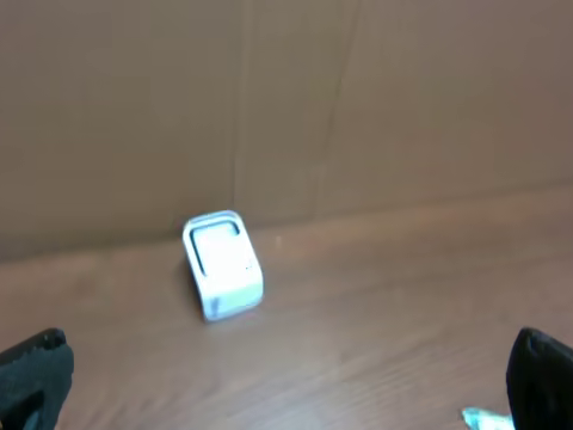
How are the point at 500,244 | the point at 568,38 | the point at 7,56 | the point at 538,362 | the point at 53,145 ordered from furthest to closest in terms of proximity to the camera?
the point at 500,244 → the point at 568,38 → the point at 53,145 → the point at 7,56 → the point at 538,362

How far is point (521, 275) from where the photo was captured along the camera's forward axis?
0.68 metres

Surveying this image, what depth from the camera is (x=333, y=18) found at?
1.545 feet

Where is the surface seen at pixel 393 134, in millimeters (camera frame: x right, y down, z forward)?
(170, -129, 631)

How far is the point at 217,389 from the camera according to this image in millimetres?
479

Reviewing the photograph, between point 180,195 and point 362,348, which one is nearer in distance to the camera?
point 362,348

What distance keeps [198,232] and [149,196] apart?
10.7 cm

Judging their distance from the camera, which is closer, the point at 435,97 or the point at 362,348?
the point at 362,348

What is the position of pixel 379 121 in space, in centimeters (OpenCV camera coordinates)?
(14.1, -14.4, 60.4)

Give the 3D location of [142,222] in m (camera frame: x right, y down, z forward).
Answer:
(-0.233, 0.013, 0.615)

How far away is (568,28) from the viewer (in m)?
0.58

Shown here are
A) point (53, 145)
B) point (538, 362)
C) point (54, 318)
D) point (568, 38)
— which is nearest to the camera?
point (538, 362)

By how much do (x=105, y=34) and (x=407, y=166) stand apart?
51.1cm

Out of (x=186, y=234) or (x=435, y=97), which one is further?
(x=435, y=97)

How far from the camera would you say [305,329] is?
21.81 inches

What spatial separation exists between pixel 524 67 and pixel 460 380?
1.561ft

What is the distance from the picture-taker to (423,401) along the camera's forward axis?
0.50 metres

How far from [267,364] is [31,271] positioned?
0.38 metres

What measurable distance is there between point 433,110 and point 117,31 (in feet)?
1.53

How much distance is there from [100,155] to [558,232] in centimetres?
82.4

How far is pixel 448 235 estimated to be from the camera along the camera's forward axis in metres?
0.72

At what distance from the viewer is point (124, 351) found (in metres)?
0.50

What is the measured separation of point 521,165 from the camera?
2.586 feet
